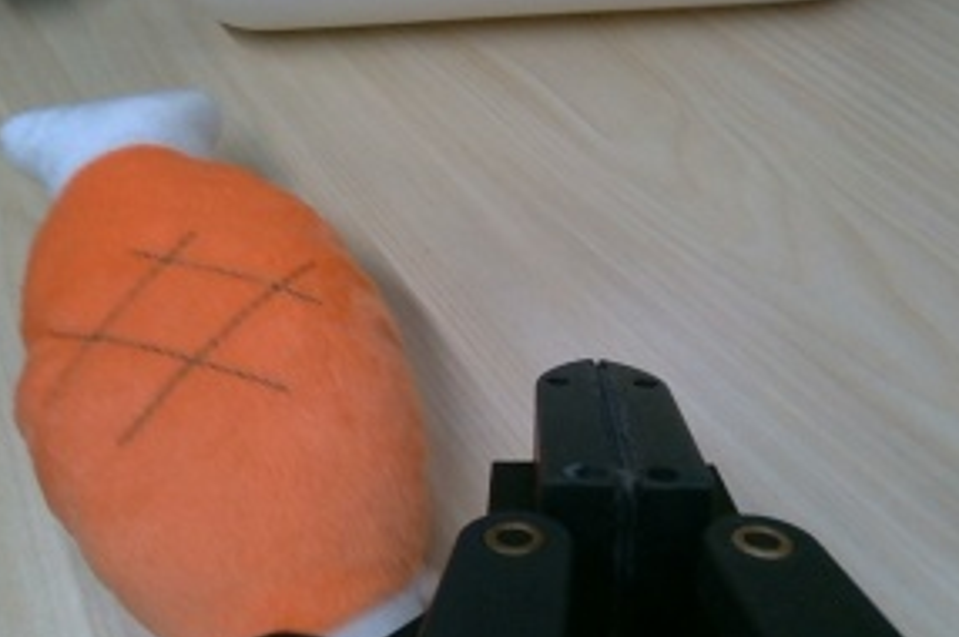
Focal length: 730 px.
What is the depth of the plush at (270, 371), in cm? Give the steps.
Physical size ≈ 7.4 cm
Edges: (19, 389), (407, 362)
Apparent size = √((407 - 19)² + (389 - 362)²) = 389 px
Depth = focal length · physical size / apparent size = 730 · 7.4 / 389 = 13.9 cm
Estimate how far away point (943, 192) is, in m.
0.20
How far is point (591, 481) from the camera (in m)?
0.08
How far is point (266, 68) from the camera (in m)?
0.25
